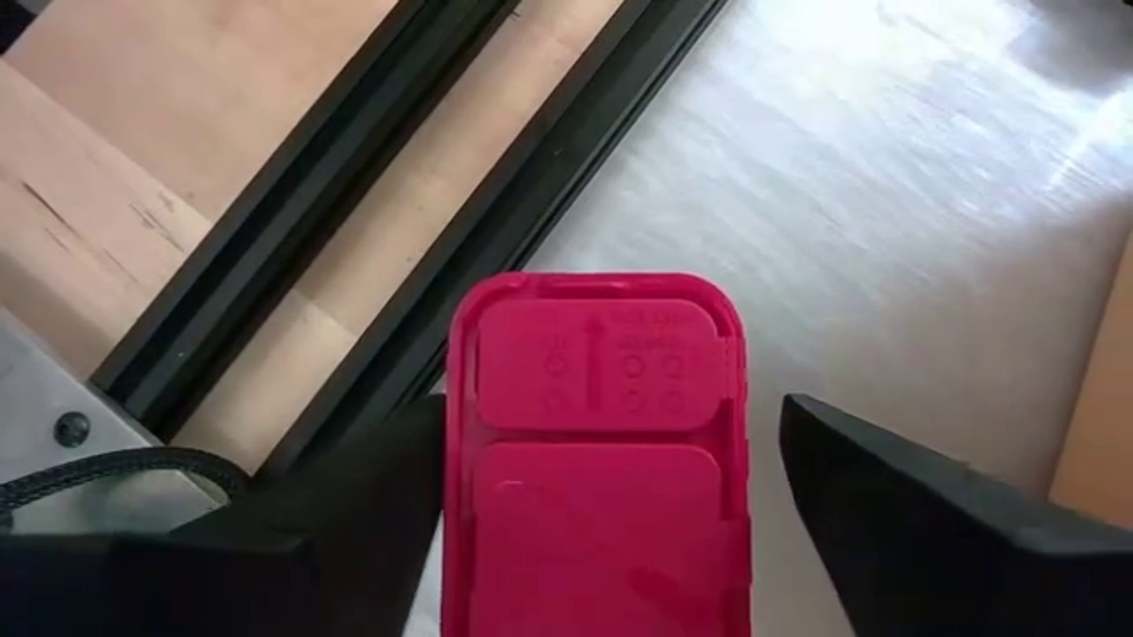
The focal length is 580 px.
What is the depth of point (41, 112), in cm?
18.1
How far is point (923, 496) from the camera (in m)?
0.069
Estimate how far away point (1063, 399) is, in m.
0.163
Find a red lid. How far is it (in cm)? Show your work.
Pixel: (599, 549)
Edge pixels: (447, 455), (746, 455)
Apparent size = 746 - 447 = 299 px
Actual size: about 4.8 cm
Distance = focal length * actual size / apparent size = 580 * 4.8 / 299 = 9.3 cm
